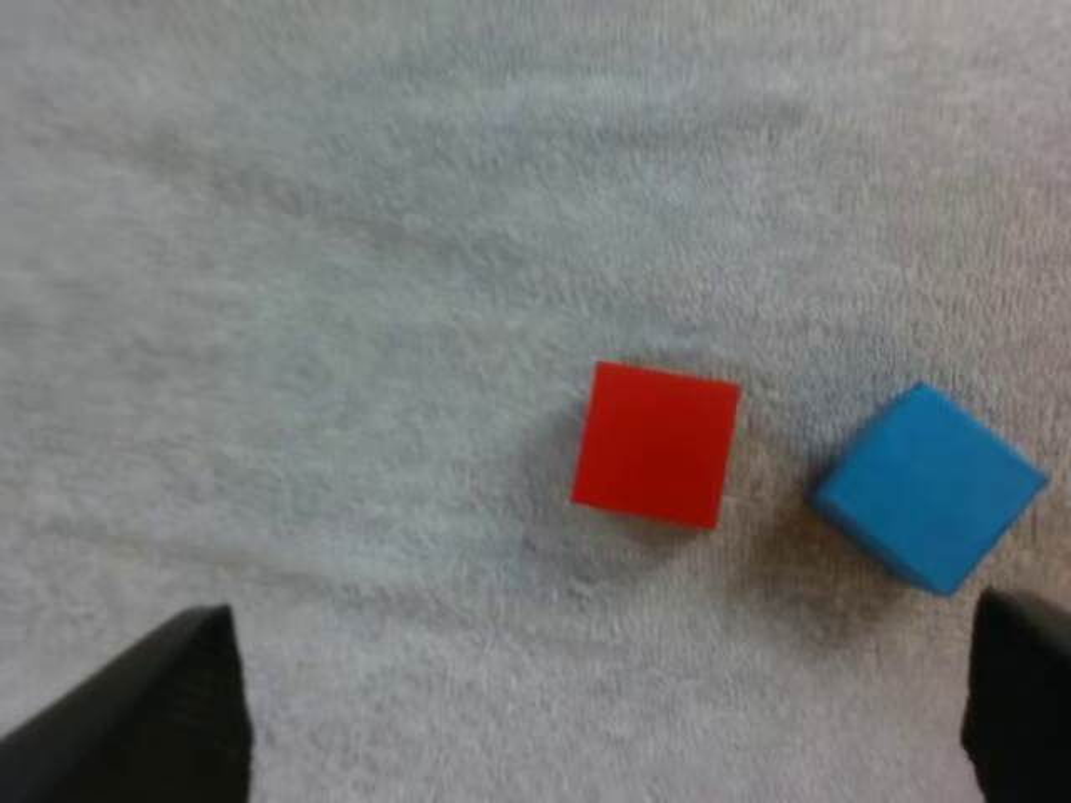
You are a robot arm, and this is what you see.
After a horizontal mirror of the image, is the blue cube at (927,485) found to the left or right of the red cube at (660,427)?
Answer:
Left
To guide a person at the camera from the blue cube at (927,485) to the red cube at (660,427), do I say go left or right?
Answer:
Left
